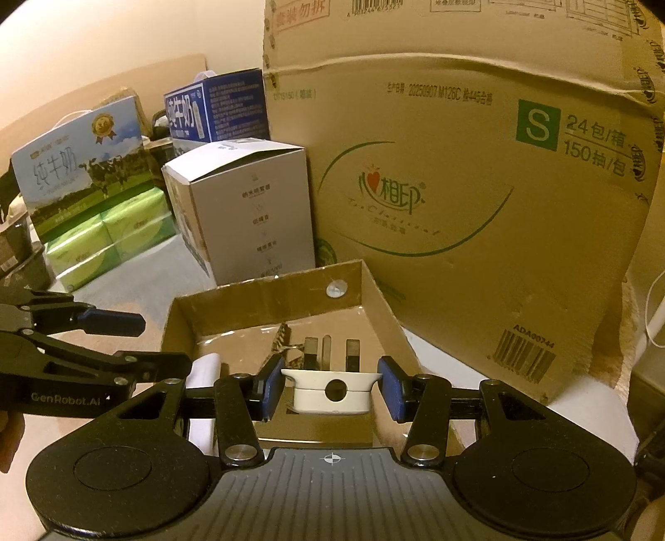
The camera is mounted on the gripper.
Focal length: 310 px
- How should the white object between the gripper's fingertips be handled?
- Keep a steady, gentle grip on its sides so that it doesn't slip or twist.
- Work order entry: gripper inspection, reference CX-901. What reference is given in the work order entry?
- The reference given is CX-901.
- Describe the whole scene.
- A black gripper with blue fingertips holds a small white object with metal prongs above an open cardboard box. Behind it are a large brown carton with green printing, a white box, a blue box, and a milk carton box beside green packs. Part of another black gripper reaches in from the left.
- Is point (269,249) less than 150 mm out from the lens? Answer in JSON.
- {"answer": false}
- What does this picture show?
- It shows a gripper holding a white pronged object over an open cardboard box, with several cartons and packages around it.
